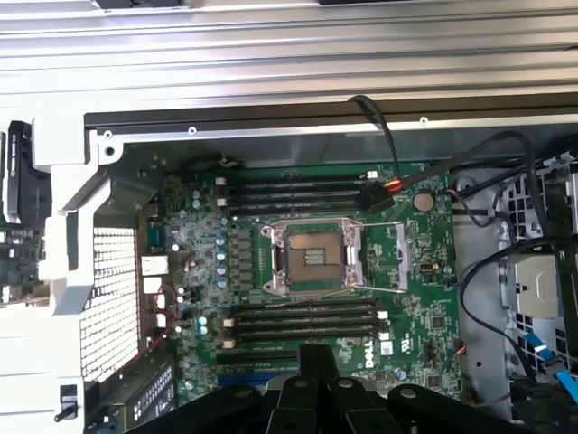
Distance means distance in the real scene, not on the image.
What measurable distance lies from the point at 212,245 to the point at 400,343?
8.41 inches

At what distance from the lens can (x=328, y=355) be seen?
135mm

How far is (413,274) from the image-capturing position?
0.360 m

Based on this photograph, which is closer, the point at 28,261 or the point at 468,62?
the point at 28,261

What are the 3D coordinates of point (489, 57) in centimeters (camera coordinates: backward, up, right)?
(-38.3, 17.8, 21.9)

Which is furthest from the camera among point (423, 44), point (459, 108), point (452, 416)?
point (423, 44)

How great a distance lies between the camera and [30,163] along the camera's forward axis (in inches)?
12.45

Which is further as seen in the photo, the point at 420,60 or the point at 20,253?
the point at 420,60

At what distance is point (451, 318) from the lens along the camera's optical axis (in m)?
0.358

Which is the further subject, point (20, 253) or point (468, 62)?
point (468, 62)

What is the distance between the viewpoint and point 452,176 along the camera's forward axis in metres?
0.373

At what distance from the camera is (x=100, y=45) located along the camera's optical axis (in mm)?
385

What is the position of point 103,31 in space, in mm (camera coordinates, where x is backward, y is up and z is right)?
(-386, 208, -203)

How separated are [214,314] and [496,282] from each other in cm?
29.5

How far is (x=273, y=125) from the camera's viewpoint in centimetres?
21.1

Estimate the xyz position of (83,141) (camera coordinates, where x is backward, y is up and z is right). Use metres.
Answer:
(-0.209, 0.047, -0.122)

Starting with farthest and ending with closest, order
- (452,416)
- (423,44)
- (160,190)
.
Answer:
(423,44) > (160,190) > (452,416)

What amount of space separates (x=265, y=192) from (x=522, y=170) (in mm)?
256

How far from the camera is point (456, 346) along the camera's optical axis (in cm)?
35.3

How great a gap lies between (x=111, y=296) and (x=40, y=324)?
0.166 meters

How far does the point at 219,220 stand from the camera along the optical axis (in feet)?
1.183

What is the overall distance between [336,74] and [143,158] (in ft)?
0.748

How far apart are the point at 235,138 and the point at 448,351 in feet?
0.987
